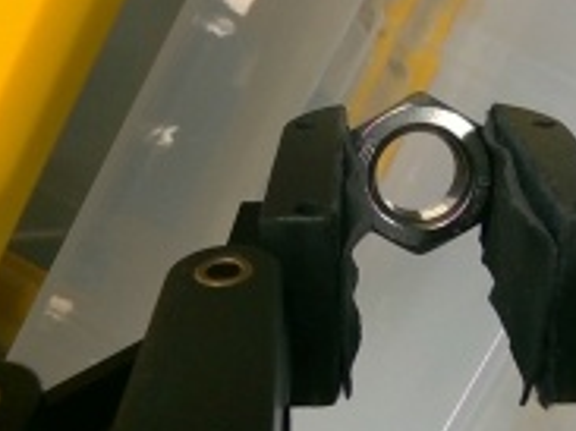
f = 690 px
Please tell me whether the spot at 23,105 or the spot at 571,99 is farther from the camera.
the spot at 571,99
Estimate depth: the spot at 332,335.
3.5 in
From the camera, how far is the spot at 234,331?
2.8 in
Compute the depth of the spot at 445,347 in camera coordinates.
14.4 in
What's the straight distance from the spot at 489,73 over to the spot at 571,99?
1.8 in
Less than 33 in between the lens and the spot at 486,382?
yes
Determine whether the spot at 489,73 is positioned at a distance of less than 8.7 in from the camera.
no
